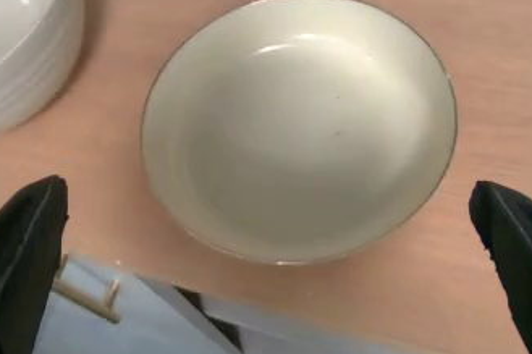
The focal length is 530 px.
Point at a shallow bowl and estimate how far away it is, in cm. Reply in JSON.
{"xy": [296, 128], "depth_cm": 27.7}
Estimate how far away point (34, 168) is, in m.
0.291
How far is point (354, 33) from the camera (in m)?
0.278
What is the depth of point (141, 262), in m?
0.255
